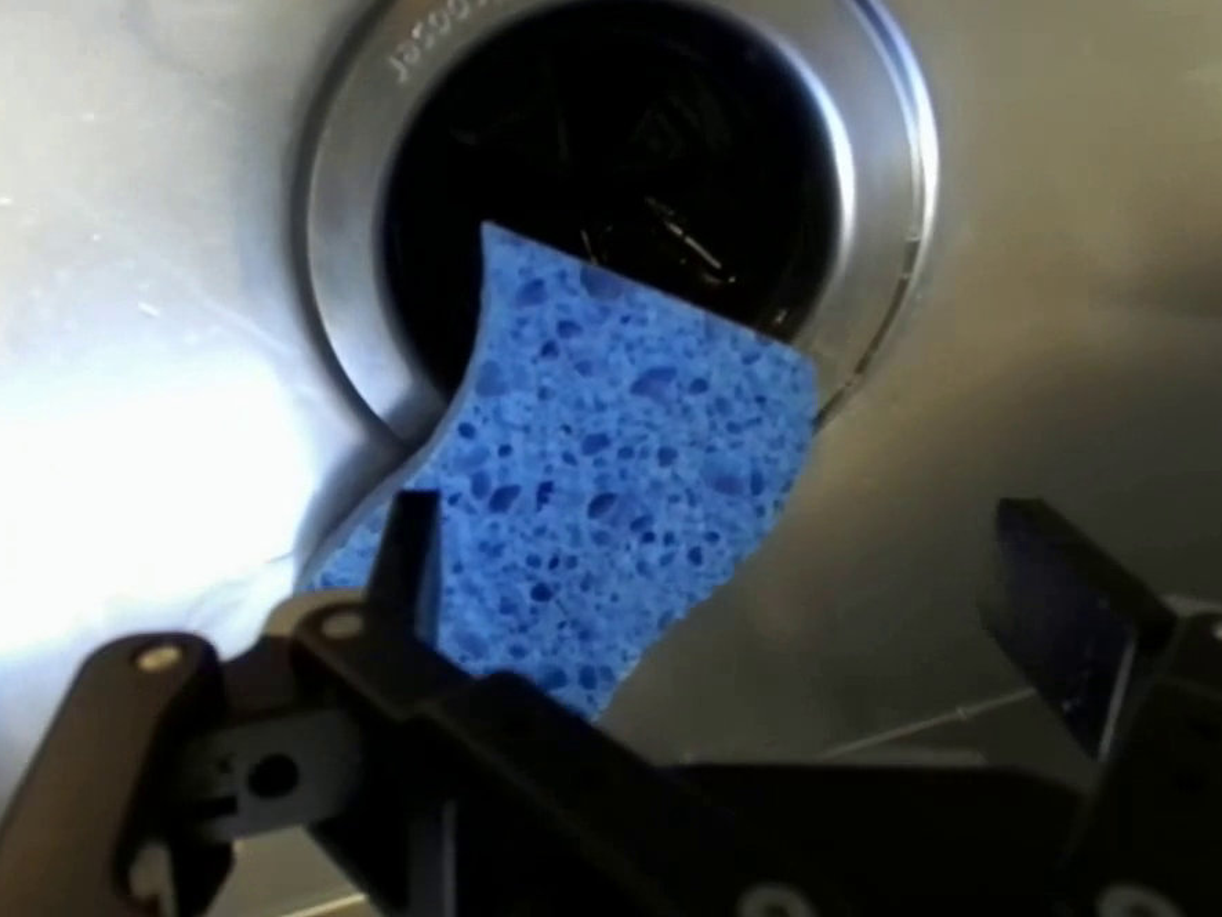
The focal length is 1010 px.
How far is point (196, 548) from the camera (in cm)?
20.8
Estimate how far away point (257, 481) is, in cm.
20.3
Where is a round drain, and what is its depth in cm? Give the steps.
Pixel: (615, 134)
Opposite edges: (384, 218), (829, 147)
Apparent size = √((829 − 384)² + (218 − 147)²) = 451 px
True size ≈ 8.5 cm
Distance = focal length × true size ÷ apparent size = 1010 × 8.5 ÷ 451 = 19.0 cm
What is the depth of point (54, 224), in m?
0.18
